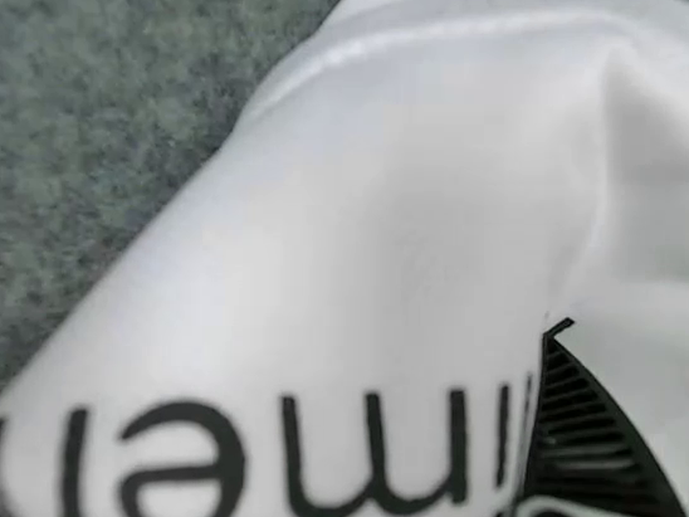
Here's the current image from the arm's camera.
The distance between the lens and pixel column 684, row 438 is 15.1 centimetres.
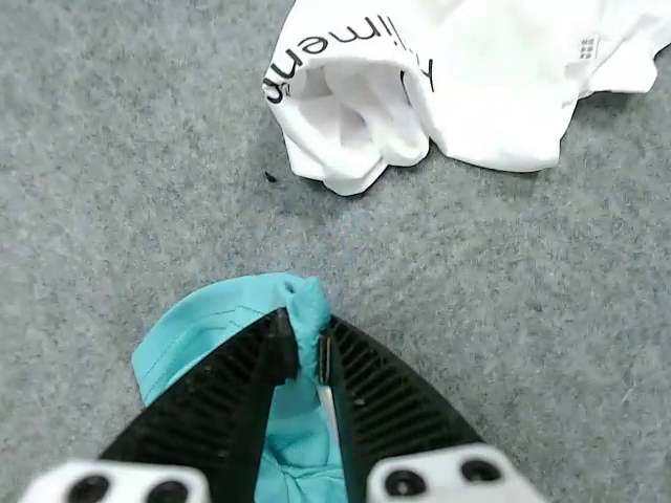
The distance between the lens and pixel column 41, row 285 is 23.7 centimetres.
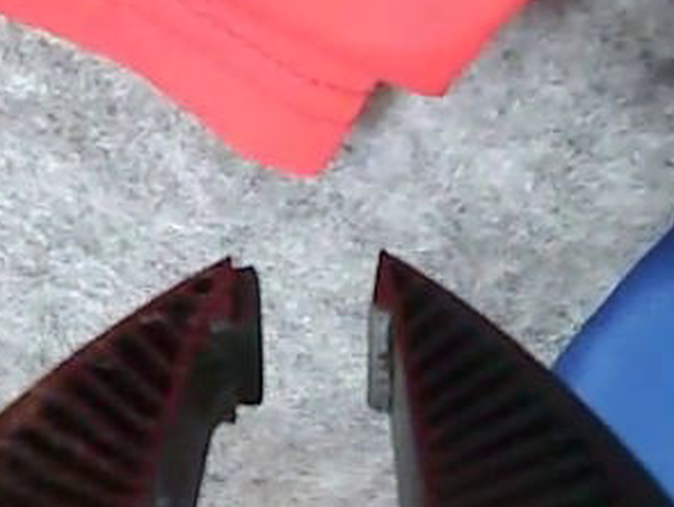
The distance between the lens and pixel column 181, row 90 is 14.8 centimetres.
